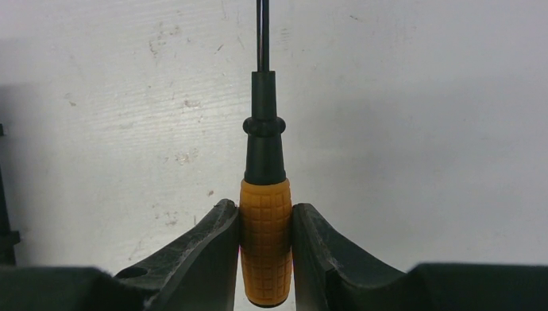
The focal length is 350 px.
Which of these two is further from the camera: the screwdriver, pixel column 229, row 281? (Use "null" if it's out of view.)
the screwdriver
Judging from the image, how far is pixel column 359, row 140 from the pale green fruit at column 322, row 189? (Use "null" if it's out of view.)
null
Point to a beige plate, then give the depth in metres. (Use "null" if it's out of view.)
null
